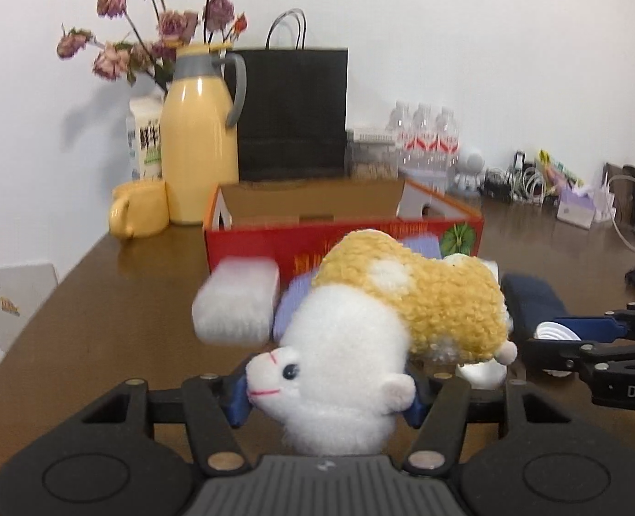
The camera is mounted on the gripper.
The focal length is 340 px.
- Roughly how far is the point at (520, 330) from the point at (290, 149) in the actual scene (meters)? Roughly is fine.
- 0.57 m
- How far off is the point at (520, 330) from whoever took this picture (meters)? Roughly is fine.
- 0.26 m
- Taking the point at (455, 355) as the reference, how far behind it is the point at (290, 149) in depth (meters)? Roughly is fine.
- 0.55 m
